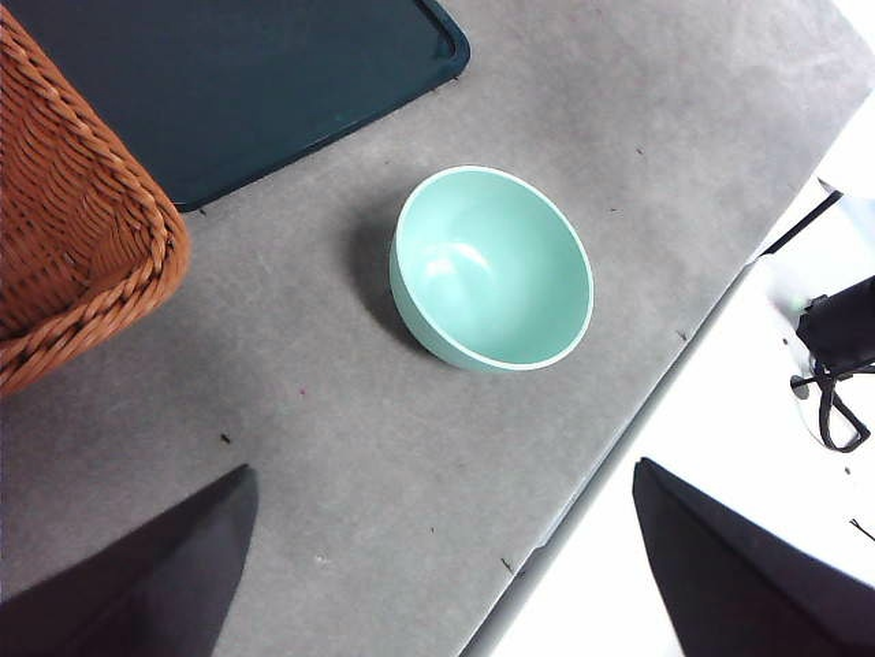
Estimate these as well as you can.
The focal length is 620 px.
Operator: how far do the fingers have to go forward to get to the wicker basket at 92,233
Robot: approx. 16.7 cm
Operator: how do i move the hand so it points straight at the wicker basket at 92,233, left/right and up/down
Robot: 15.8 cm left, then 1.4 cm up
